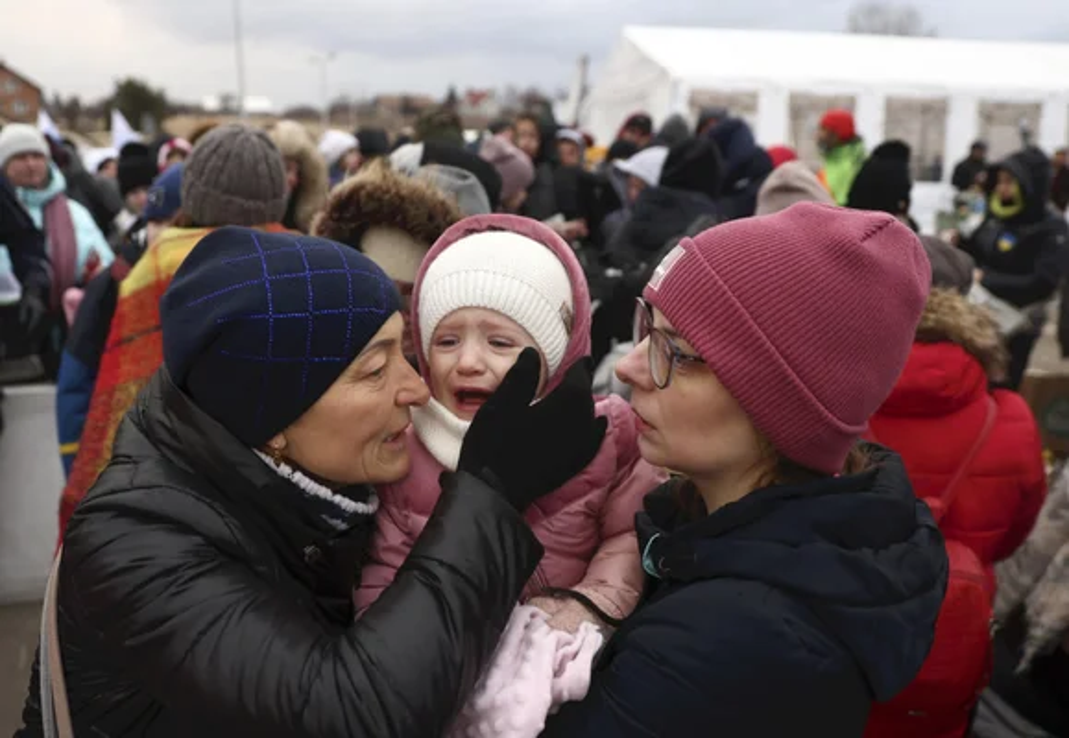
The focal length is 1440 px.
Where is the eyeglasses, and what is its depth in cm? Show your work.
Location: (660, 347)
Edge pixels: (639, 297), (671, 380)
Size in pixels = √((671 - 639)² + (380 - 297)²) = 89 px
Physical size ≈ 8.6 cm
Depth = focal length × physical size / size in pixels = 1440 × 8.6 / 89 = 139.1 cm
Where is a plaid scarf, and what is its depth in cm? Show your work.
Location: (126, 358)
Edge pixels: (60, 539), (181, 229)
Size in pixels = √((181 - 60)² + (539 - 229)²) = 333 px
Physical size ≈ 52.0 cm
Depth = focal length × physical size / size in pixels = 1440 × 52.0 / 333 = 224.9 cm
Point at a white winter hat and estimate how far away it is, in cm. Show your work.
Location: (501, 288)
Edge pixels: (427, 270), (573, 305)
Size in pixels = √((573 - 427)² + (305 - 270)²) = 150 px
Physical size ≈ 17.2 cm
Depth = focal length × physical size / size in pixels = 1440 × 17.2 / 150 = 165.1 cm
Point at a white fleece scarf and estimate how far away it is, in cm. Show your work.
Location: (324, 495)
Edge pixels: (253, 451), (373, 513)
Size in pixels = √((373 - 253)² + (513 - 451)²) = 135 px
Physical size ≈ 13.6 cm
Depth = focal length × physical size / size in pixels = 1440 × 13.6 / 135 = 145.1 cm
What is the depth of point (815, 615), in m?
1.29
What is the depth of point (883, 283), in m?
1.33
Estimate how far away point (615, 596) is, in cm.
149.4
